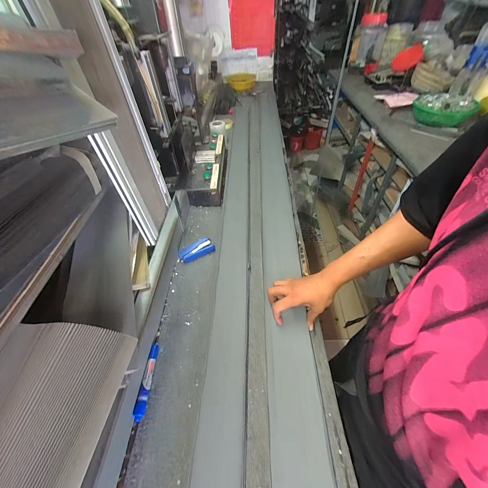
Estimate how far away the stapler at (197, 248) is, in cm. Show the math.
Edge pixels: (179, 260), (214, 244)
Physical span parallel to the image plane ~ 12.1 cm
Span in pixels = sqrt((214 - 179)**2 + (260 - 244)**2) = 38 px
Focal length ~ 230 px
Distance from the camera = focal length * physical span / span in pixels = 230 * 12.1 / 38 = 73.2 cm
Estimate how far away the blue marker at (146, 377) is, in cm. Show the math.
Edge pixels: (155, 341), (137, 423)
Physical span parallel to the image plane ~ 17.7 cm
Span in pixels = sqrt((155 - 137)**2 + (423 - 341)**2) = 84 px
Distance from the camera = focal length * physical span / span in pixels = 230 * 17.7 / 84 = 48.5 cm
